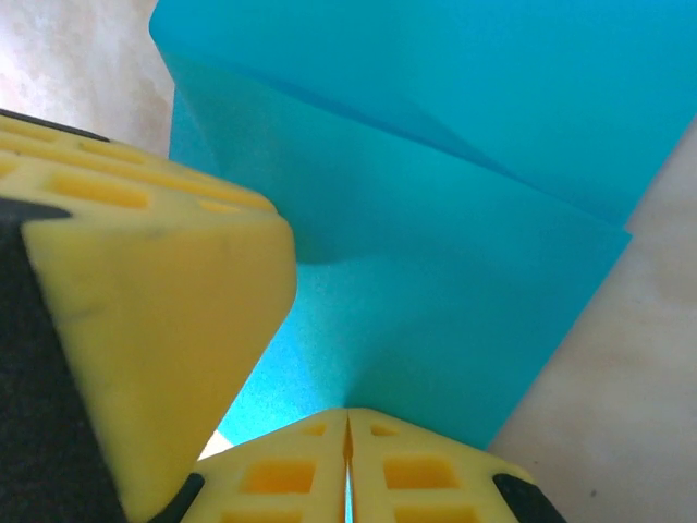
Between the paper at x=457, y=295 and the spot at x=121, y=129, the one closer to the camera is the paper at x=457, y=295.
Between the spot at x=170, y=47 and the spot at x=459, y=107, the one closer to the camera is the spot at x=459, y=107.
Between the spot at x=280, y=171 and the spot at x=583, y=36, the one closer to the camera is the spot at x=583, y=36.
Between the spot at x=667, y=178 and the spot at x=245, y=65, the one closer to the camera is the spot at x=667, y=178.
